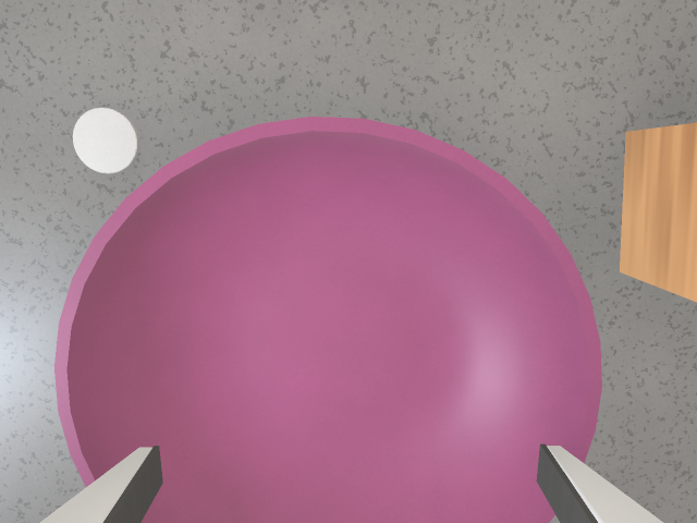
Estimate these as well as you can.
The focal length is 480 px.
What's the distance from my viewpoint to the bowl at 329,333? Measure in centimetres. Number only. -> 14
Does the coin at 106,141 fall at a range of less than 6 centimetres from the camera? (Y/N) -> N
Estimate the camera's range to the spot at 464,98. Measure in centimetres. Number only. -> 14
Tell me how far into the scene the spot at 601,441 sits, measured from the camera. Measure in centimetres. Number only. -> 16
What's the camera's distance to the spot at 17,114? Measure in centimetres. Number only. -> 14
